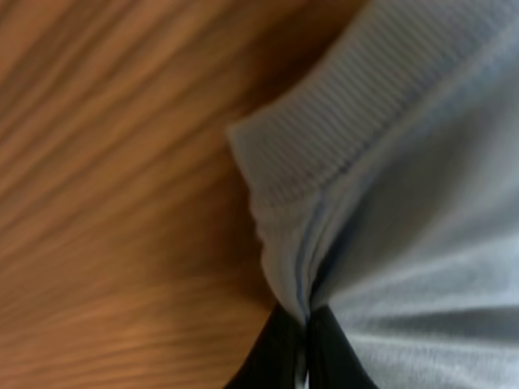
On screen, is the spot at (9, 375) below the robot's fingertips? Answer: yes
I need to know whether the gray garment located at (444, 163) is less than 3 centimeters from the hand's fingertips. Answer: no
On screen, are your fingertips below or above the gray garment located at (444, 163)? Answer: below
